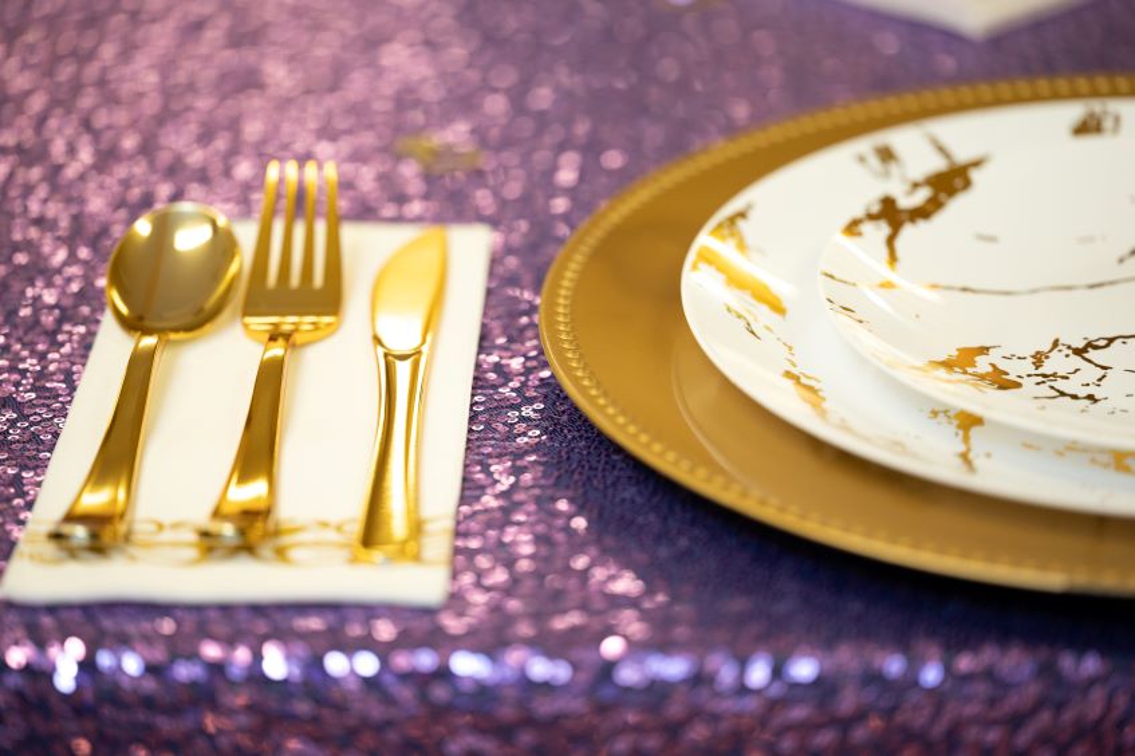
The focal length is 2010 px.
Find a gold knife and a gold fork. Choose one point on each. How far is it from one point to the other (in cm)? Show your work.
Gold knife: at (399, 393), depth ≈ 54.8 cm
Gold fork: at (278, 331), depth ≈ 57.6 cm
Offset in the image plane ≈ 4.1 cm
Depth offset = 57.6 − 54.8 = 2.8 cm
Straight-line distance = √(offset in the image plane² + depth offset²) = √(4.1² + 2.8²) = 5.0 cm
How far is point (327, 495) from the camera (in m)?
0.516
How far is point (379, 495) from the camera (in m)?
0.511
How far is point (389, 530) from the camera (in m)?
0.503
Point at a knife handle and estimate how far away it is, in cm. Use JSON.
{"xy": [394, 461], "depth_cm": 52.1}
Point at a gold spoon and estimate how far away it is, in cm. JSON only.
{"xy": [156, 310], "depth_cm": 57.7}
